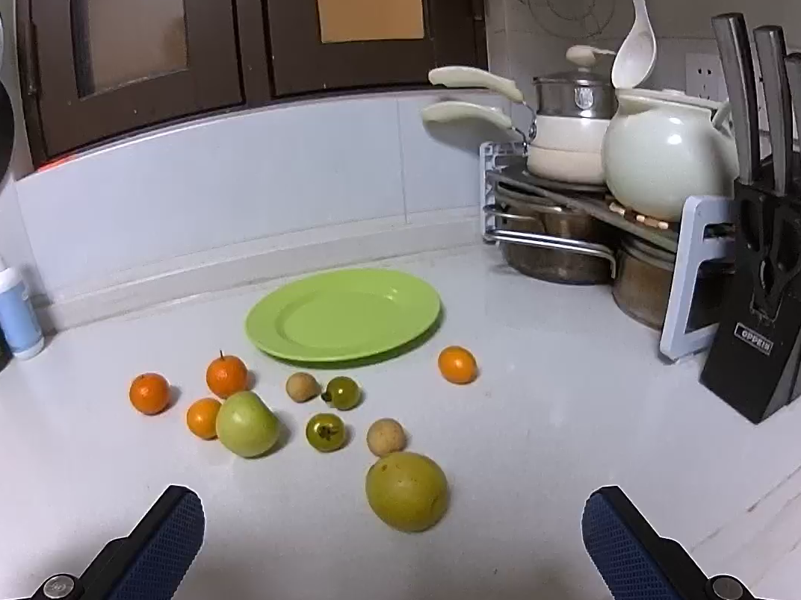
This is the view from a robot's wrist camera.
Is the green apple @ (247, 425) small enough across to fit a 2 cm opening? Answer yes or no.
no
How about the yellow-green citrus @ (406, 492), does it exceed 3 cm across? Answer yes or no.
yes
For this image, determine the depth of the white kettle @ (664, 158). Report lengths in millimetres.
341 mm
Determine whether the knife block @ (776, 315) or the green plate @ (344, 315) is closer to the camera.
the knife block
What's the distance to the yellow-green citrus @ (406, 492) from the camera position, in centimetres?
25.4 cm
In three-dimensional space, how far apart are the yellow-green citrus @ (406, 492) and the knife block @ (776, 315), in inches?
12.9 in
